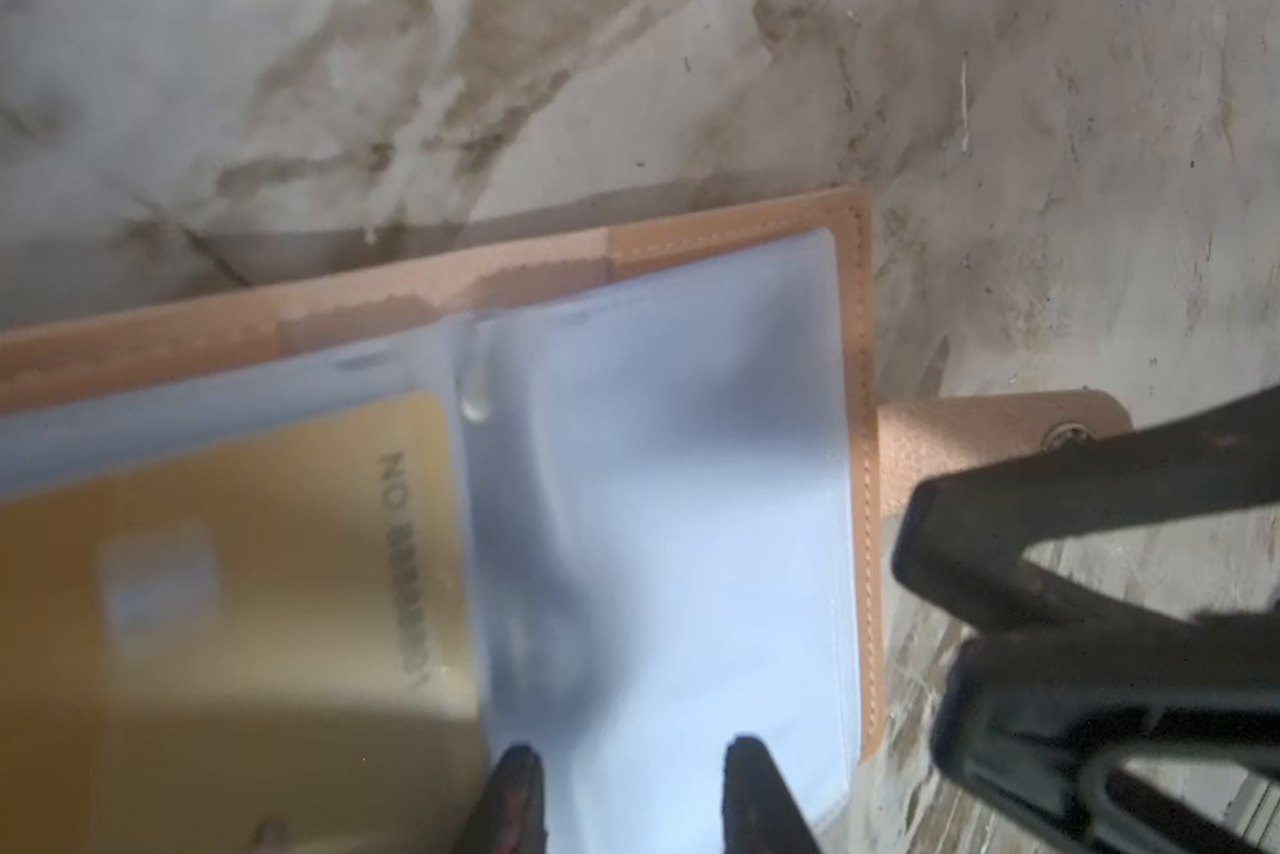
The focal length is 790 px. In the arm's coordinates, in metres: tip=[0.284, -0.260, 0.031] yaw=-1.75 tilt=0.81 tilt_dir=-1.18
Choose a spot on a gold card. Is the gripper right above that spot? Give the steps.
Gold card: at (90, 740)
Where the gripper would land: (564, 760)
Gap right in the image ≈ -0.051 m
Gap up in the image ≈ 0.021 m
Image right, in the arm's axes = (cos(yaw), sin(yaw)) = (cos(-1.75), sin(-1.75)) = (-0.178, -0.984)
Image up, in the arm's axes = (-sin(yaw), cos(yaw)) = (0.984, -0.178)
Move = gap right × image right + gap up × image up = -0.051 × (-0.178, -0.984) + 0.021 × (0.984, -0.178) = (0.030, 0.046) m
Target = tip + move = (0.284, -0.260) + (0.030, 0.046) = (0.314, -0.214) m
Distance to move = √(0.030² + 0.046²) = 0.055 m
Lined up (within 0.02 m)? 0.055 ≥ 0.02, so no
